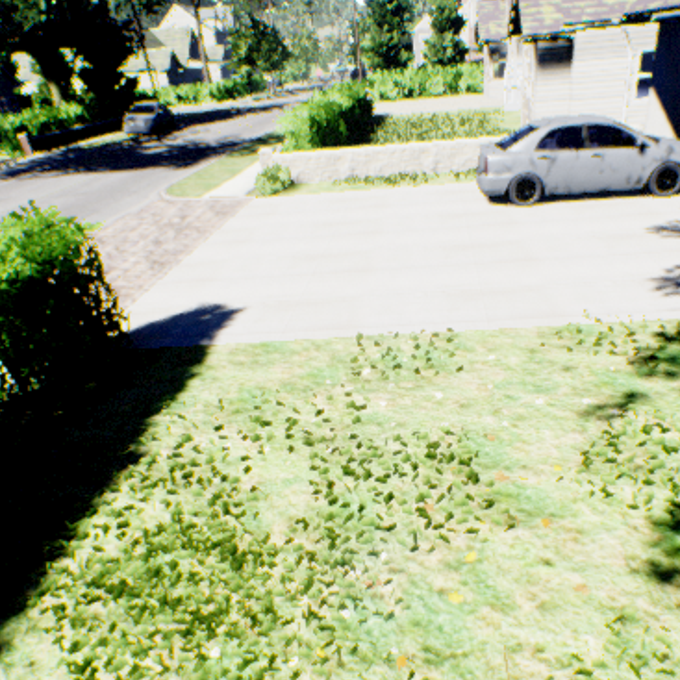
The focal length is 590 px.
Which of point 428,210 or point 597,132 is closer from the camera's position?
point 597,132

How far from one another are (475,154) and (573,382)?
1339 centimetres

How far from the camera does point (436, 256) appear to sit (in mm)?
10910

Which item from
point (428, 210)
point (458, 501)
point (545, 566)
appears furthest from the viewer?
point (428, 210)

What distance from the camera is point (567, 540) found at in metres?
4.10

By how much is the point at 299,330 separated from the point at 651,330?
4.60m

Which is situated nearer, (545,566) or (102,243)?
(545,566)

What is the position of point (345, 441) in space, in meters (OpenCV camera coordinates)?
(0.07, 1.02, 5.74)

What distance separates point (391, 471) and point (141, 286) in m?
7.48

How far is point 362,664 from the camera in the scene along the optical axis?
339 cm

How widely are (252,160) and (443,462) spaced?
69.1ft

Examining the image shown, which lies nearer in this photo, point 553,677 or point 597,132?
point 553,677

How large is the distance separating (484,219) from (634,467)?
8947mm

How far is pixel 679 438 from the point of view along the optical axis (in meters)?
5.04

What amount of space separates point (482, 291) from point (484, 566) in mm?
5650

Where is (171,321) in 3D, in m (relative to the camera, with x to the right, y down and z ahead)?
(-2.49, -0.20, 9.37)

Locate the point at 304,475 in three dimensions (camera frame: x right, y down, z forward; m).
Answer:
(-0.31, 1.25, 5.31)

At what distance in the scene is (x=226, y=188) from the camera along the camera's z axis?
19.2 m

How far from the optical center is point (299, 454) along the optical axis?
222 inches

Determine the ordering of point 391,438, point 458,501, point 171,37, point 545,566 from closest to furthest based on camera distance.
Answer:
1. point 545,566
2. point 458,501
3. point 391,438
4. point 171,37

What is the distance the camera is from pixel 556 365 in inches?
261

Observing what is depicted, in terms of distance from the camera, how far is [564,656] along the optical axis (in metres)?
3.22

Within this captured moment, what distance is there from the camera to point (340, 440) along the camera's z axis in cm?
578
